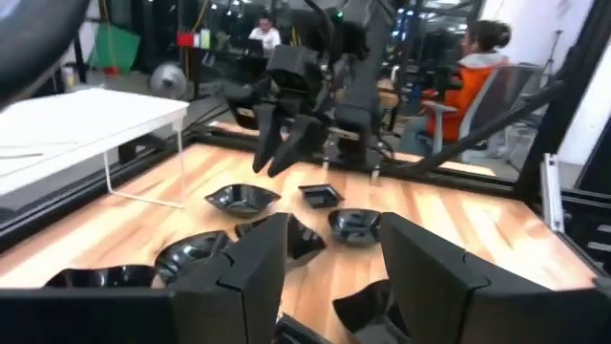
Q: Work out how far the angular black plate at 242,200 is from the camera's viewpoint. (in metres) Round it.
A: 0.46 metres
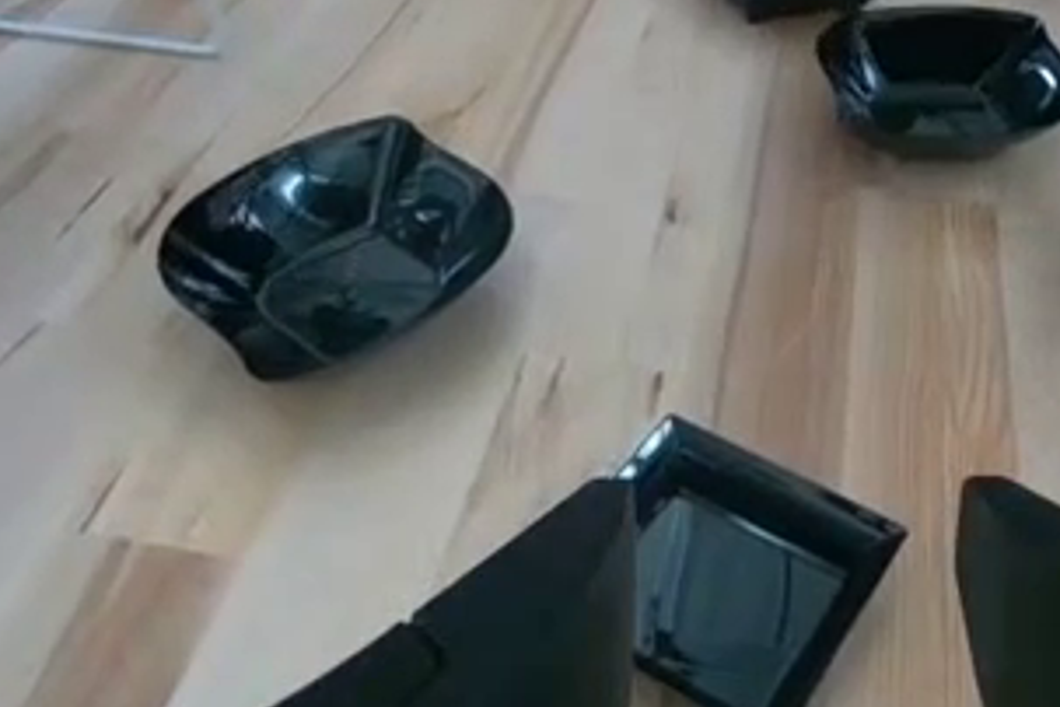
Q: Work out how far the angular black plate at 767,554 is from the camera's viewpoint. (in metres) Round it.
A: 0.25 metres
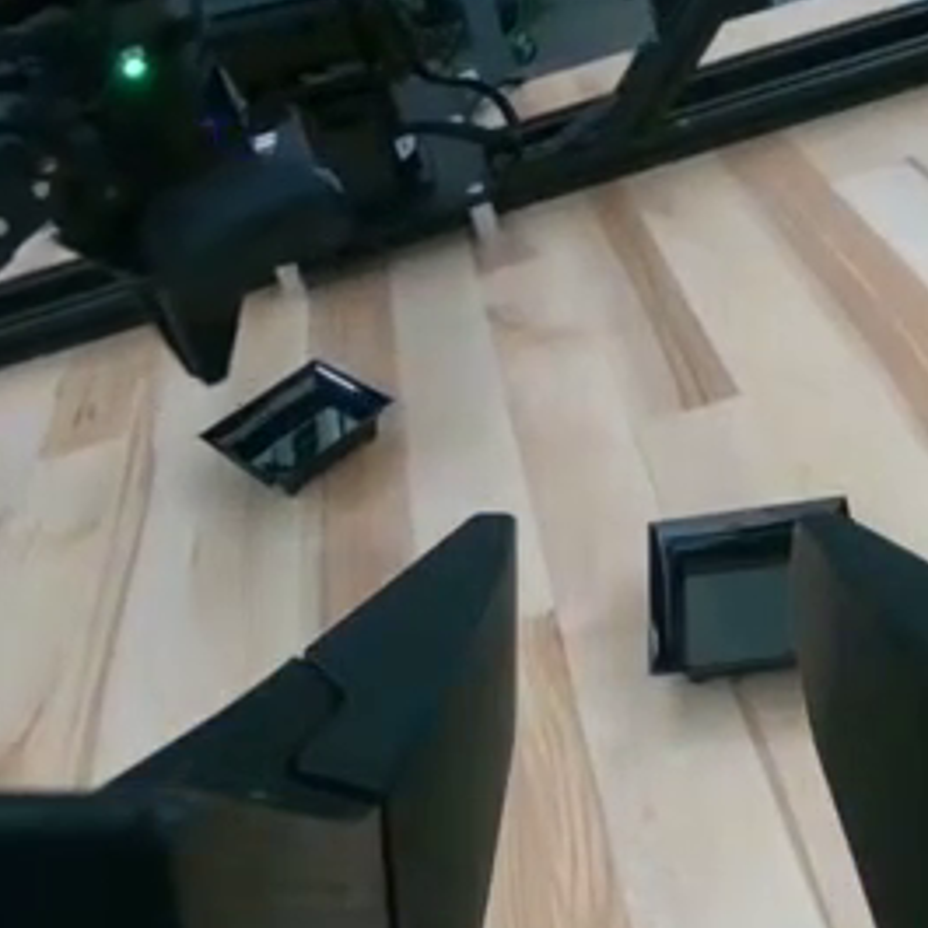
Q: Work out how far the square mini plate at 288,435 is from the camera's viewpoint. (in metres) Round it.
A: 0.47 metres
